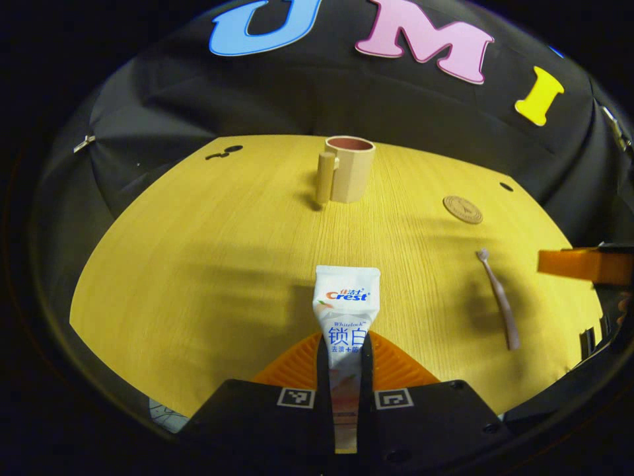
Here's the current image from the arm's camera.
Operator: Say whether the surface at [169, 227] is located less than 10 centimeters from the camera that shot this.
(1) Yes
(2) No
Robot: (2)
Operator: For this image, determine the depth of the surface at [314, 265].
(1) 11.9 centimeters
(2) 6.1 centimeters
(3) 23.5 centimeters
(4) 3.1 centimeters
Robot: (3)
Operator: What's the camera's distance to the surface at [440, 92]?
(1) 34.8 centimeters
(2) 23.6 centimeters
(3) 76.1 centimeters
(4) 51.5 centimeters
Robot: (1)
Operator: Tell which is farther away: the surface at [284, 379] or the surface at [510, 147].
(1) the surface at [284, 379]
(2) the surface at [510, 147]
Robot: (2)
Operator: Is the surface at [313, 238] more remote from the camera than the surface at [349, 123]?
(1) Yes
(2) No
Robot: (2)
